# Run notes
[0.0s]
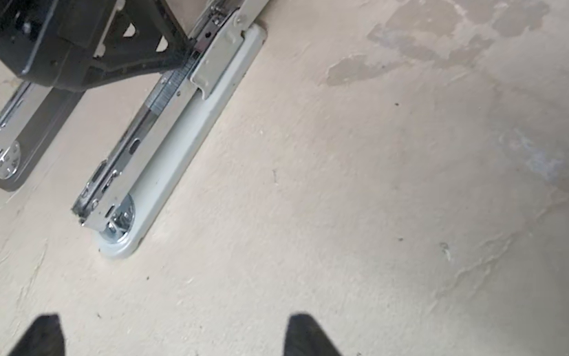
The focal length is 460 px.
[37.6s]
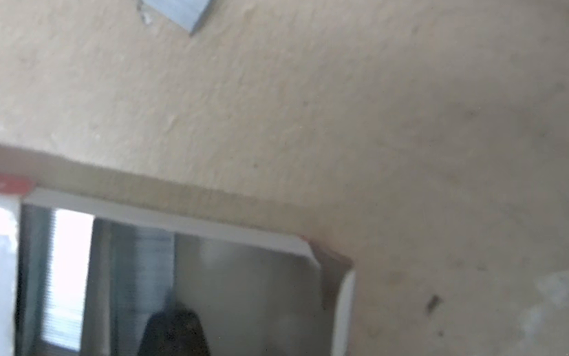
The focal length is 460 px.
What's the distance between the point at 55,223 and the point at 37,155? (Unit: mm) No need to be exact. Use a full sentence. The segment joining the point at 55,223 and the point at 37,155 has a length of 14 millimeters.
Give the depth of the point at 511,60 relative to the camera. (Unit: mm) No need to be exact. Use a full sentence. The distance from the camera to the point at 511,60 is 91 millimeters.
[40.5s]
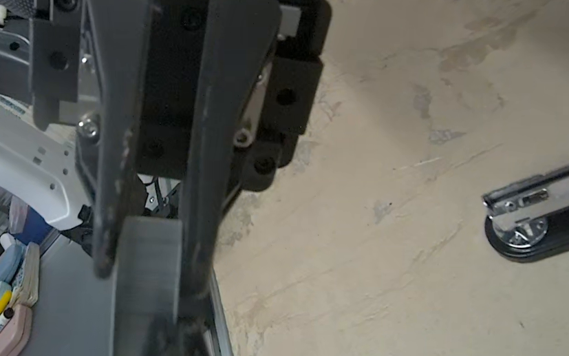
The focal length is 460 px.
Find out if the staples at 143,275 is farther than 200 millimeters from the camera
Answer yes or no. no
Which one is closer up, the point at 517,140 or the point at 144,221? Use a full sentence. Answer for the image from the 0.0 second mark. Out of the point at 517,140 and the point at 144,221, closest to the camera is the point at 517,140.
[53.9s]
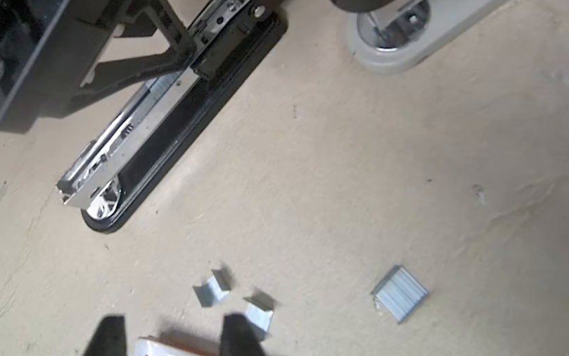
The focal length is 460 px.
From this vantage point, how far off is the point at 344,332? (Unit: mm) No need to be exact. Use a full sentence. The estimated depth of the point at 344,332 from the camera is 204 millimeters.
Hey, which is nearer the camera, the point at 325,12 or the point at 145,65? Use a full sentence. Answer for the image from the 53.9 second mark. Weighing the point at 325,12 against the point at 145,65 for camera distance, the nearer is the point at 145,65.
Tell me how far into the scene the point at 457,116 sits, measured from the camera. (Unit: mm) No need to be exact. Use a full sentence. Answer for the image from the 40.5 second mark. The range from the camera to the point at 457,116 is 394 millimeters.
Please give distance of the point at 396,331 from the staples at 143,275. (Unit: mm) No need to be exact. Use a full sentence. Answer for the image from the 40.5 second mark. Measured point to point, the point at 396,331 and the staples at 143,275 are 289 millimeters apart.
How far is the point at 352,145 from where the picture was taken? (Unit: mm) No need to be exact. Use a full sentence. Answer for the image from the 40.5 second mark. Relative to the camera, the point at 352,145 sits at a depth of 453 millimeters.
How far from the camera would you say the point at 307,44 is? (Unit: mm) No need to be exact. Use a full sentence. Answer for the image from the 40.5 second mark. By my estimate, the point at 307,44 is 166 millimeters from the camera.
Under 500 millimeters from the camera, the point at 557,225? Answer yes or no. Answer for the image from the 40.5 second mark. yes
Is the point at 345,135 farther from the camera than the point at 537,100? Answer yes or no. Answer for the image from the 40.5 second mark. yes
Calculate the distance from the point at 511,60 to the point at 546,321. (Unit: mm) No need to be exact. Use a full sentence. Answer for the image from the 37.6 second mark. The straight-line distance between the point at 511,60 and the point at 546,321 is 47 millimeters.
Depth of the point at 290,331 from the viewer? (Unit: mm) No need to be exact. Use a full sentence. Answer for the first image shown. The distance between the lens and the point at 290,331 is 105 millimeters.
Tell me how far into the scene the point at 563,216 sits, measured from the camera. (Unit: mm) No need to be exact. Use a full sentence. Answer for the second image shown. The point at 563,216 lies at roughly 101 millimeters from the camera.
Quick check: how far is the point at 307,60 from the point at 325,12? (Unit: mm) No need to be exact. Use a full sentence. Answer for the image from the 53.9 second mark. The direct distance between the point at 307,60 and the point at 325,12 works out to 24 millimeters.
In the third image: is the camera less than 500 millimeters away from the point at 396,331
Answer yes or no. yes
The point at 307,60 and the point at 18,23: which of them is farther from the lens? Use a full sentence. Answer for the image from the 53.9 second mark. Seen from the camera, of the point at 307,60 and the point at 18,23 the further one is the point at 307,60.
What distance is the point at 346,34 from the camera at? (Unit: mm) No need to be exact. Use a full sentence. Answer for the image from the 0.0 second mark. The distance from the camera to the point at 346,34 is 246 millimeters.
